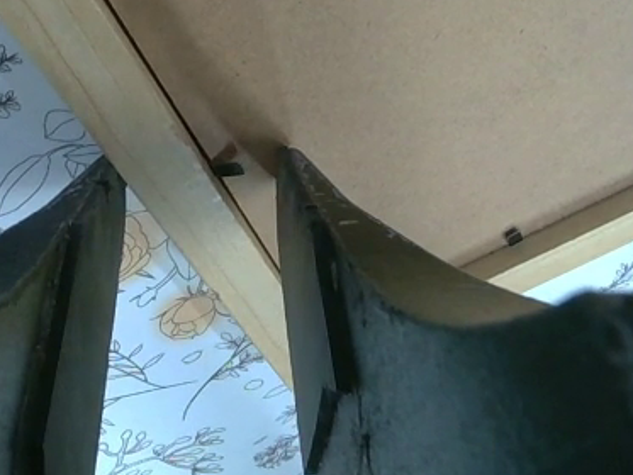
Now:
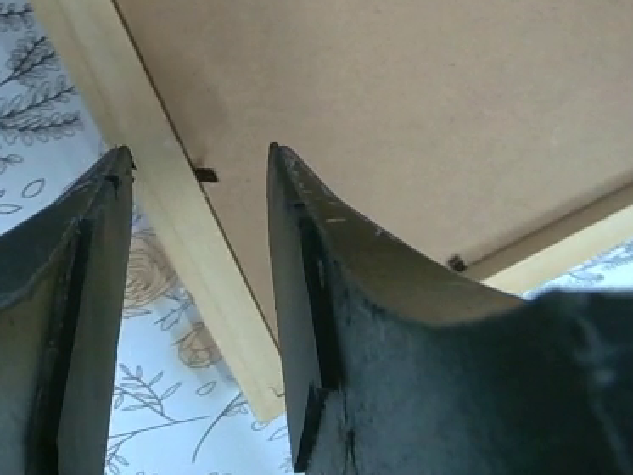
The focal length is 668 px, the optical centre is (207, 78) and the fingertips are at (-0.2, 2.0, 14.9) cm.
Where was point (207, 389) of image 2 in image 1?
[194, 357]
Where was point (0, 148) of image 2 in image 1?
out of view
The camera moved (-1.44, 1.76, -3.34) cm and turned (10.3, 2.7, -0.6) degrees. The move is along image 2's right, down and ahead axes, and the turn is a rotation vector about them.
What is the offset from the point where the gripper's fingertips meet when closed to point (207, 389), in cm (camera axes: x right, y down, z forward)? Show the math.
Match in image 1: (194, 357)
Lens distortion: small
Without the rotation = (194, 357) rotated by (-10.3, -2.7, 0.6) degrees = (156, 512)
Shift in y = 512 - 389 = 123 px
Pixels from centre = 512 - 78 = 434 px
Depth = (focal length * move down - pixels from centre * move ahead) / shift = (668 * 1.76 - 434 * (-3.34)) / 123 = (1175.68 - (-1449.56)) / 123 = 2625.24 / 123 = 21.3 cm
Right of the camera = (x - centre x) * depth / focal length = (207 - 207) * 21.3 / 668 = 0.0 cm
Down from the camera = (y - centre y) * depth / focal length = (389 - 78) * 21.3 / 668 = 9.9 cm
Offset = (right, down, depth) - fingertips = (0.0, 9.9, 21.3) - (-0.2, 2.0, 14.9) = (0.2, 7.9, 6.4) cm
Would the fingertips close on that exact spot? no
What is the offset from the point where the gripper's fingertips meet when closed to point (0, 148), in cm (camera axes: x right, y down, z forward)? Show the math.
Match in image 1: out of view, so can't triangulate
Depth ~ 16.2 cm
Right of the camera = (x - centre x) * depth / focal length = (0 - 207) * 16.2 / 668 = -5.0 cm
Down from the camera = (y - centre y) * depth / focal length = (148 - 78) * 16.2 / 668 = 1.7 cm
Offset = (right, down, depth) - fingertips = (-5.0, 1.7, 16.2) - (-0.2, 2.0, 14.9) = (-4.8, -0.3, 1.3) cm
Would the fingertips close on that exact spot? maybe
